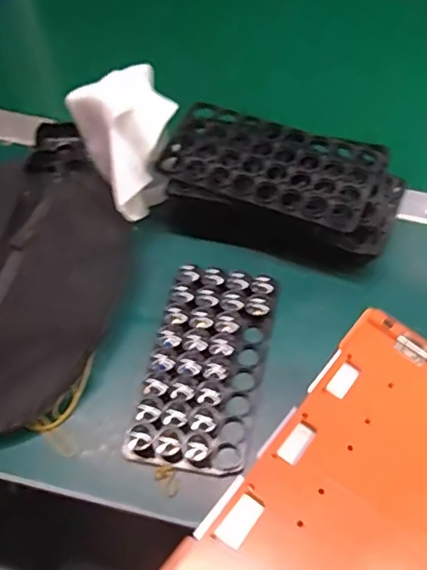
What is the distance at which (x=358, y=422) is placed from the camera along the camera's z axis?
328mm

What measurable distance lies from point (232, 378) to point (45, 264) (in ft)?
0.632

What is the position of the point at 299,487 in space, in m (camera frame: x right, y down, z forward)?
(0.050, 0.118, 0.295)

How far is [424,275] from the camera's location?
0.537 metres

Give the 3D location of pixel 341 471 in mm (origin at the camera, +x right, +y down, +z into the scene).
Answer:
(77, 112, 305)

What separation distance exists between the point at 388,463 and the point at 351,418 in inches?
1.41

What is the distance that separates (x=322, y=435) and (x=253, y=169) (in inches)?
11.24

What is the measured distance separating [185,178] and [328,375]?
0.824ft

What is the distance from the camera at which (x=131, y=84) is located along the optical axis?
51.0cm

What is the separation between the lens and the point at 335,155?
0.523 metres

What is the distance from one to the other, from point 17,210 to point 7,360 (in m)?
0.145

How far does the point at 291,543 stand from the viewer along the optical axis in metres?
0.273

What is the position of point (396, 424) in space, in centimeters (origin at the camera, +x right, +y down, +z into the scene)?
(12.0, 9.1, 33.1)

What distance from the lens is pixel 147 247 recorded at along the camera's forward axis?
1.725ft

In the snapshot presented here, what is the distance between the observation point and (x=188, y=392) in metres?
0.448

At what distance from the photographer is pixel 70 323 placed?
1.615ft

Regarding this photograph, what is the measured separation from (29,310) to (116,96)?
0.198 m

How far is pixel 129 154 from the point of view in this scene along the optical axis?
50.7cm
